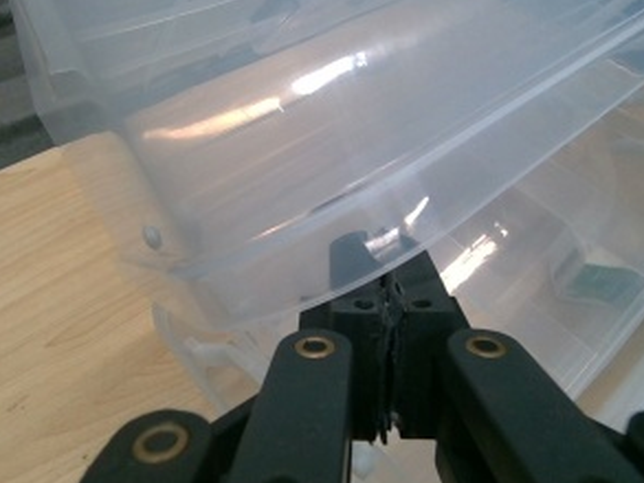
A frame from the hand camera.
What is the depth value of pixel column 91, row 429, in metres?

Roughly 0.282 m from the viewpoint.

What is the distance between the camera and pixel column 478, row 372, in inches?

2.6 in, roughly.

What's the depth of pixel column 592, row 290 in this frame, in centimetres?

Looks like 35.4 cm.

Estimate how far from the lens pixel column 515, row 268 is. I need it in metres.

Roughly 0.362 m from the viewpoint.

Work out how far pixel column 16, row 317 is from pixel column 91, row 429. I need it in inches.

Roughly 4.0 in in a straight line.

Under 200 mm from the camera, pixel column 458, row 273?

no

